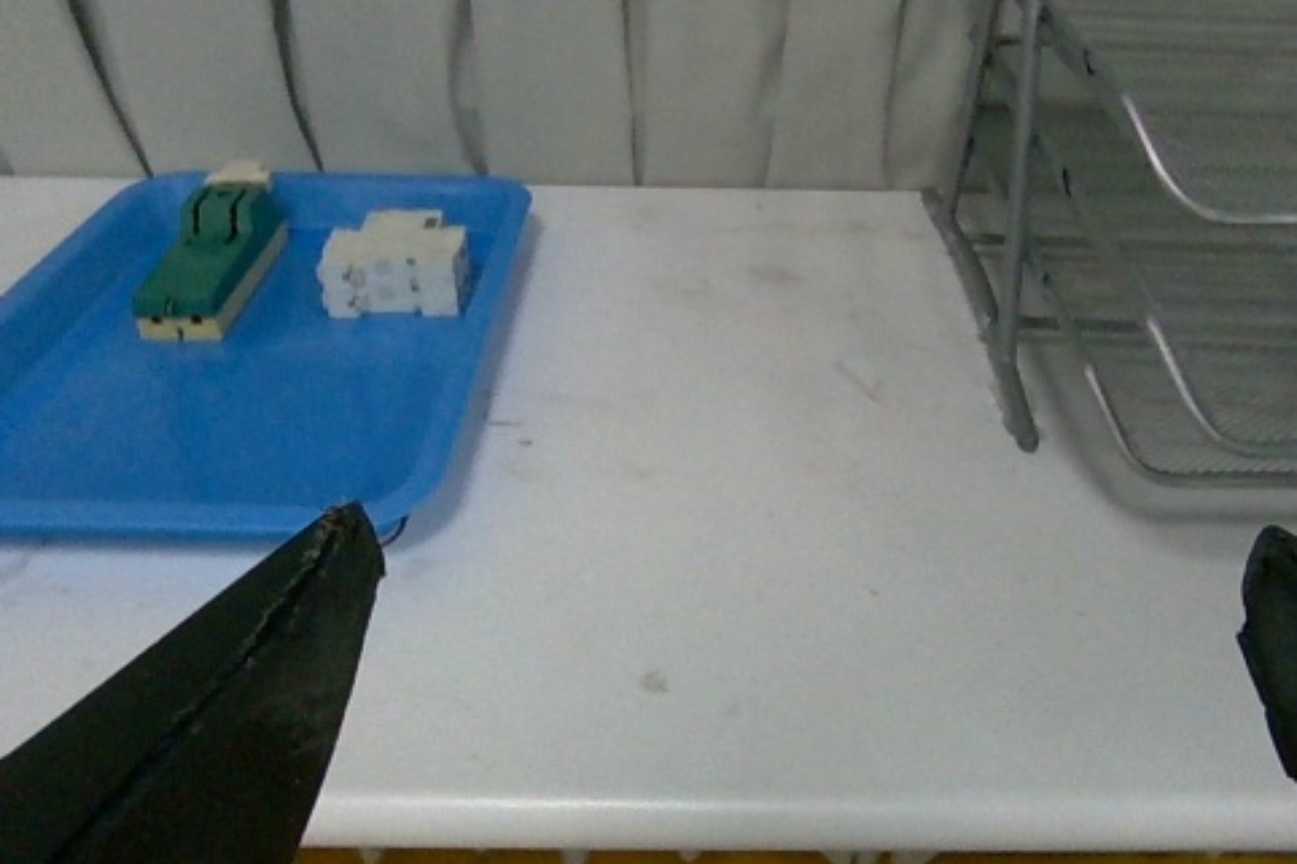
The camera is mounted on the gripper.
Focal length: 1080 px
The breadth of the white component at (402, 262) is about 8.1 centimetres.
Measured in 3D, the distance from the blue tray at (55, 423) to the white component at (402, 262) is 18.9 centimetres.
